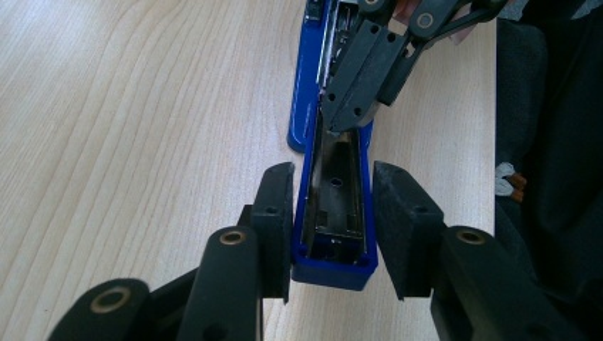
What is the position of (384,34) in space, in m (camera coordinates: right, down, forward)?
(0.029, -0.046, 0.104)

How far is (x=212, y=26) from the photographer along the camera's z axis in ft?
0.696

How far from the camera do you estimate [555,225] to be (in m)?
0.223

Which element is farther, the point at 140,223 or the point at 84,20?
the point at 84,20

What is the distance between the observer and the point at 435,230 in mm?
71

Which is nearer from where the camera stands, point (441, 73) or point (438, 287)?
point (438, 287)

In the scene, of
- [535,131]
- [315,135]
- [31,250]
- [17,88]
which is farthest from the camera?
[535,131]

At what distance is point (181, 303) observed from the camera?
6.6 cm

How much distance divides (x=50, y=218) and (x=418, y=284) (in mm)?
195

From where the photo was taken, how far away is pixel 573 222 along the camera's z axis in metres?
0.215

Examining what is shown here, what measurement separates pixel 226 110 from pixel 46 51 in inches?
5.11

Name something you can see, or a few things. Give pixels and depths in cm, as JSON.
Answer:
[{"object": "blue stapler", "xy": [334, 263], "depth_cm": 7.6}]

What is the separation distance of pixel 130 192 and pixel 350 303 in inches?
5.43

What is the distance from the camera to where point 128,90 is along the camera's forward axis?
0.643 ft

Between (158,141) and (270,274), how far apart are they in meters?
0.143

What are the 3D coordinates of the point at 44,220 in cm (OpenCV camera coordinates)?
(-14.3, 2.9, 17.1)

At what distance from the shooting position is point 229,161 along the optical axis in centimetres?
18.4

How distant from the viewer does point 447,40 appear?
0.212 m
